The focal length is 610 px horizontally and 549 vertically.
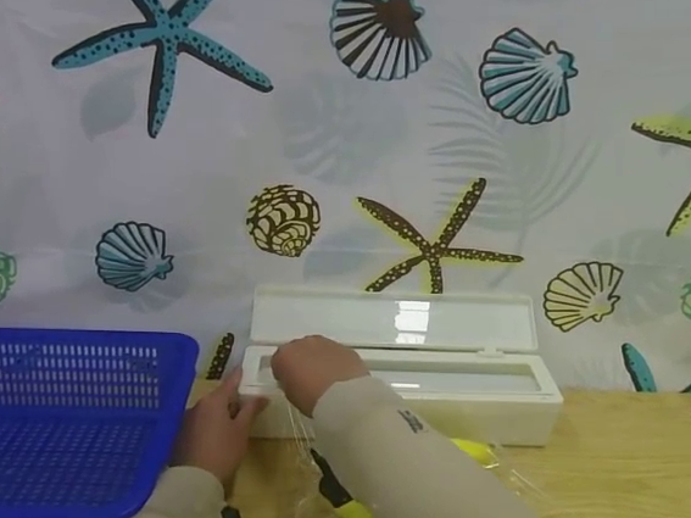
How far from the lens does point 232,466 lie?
22.37 inches

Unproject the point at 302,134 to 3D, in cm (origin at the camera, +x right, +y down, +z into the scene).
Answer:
(-4.4, -14.1, 62.4)

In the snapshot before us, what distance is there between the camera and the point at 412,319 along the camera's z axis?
2.085 metres

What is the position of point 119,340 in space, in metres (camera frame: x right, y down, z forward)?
(-0.256, 0.102, 0.690)

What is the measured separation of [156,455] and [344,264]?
1.028ft

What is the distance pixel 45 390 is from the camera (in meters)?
0.680

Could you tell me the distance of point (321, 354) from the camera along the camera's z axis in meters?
0.560

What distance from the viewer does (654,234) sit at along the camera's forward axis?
2.238 ft

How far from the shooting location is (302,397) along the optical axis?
1.726 feet

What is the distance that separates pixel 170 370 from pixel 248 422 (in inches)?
4.02

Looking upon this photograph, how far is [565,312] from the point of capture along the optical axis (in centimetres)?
75.4

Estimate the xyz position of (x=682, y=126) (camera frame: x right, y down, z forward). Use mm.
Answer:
(337, -147, 618)

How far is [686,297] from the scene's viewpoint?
717 mm

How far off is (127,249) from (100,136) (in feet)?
0.451

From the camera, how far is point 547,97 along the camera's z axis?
60.6 centimetres
